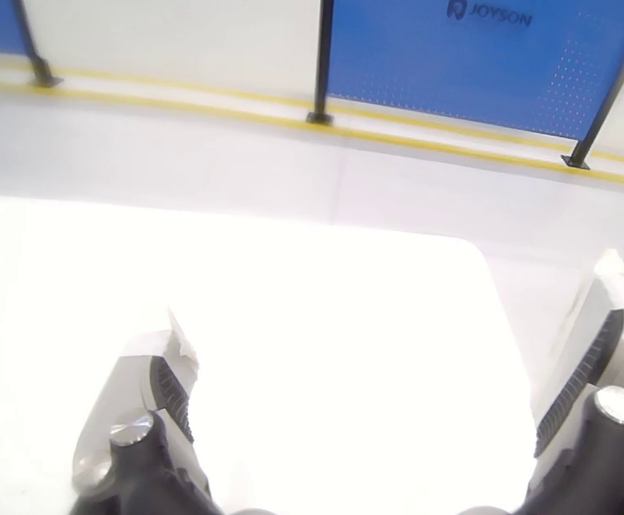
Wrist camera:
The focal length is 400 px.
Roughly how far is the surface at x=47, y=235 from the surface at x=611, y=443 in the actual scene, in inches?
Answer: 19.4 inches
Roughly how far is the surface at x=329, y=373 from the surface at x=383, y=409 in the actual scene, in inches?
Answer: 2.0 inches
Roughly how far is the surface at x=458, y=377 from the surface at x=344, y=217 in the actual scene, in inches?
Answer: 48.7 inches
Report the depth value at the surface at x=383, y=409. In inches, please.
Answer: 11.6 inches
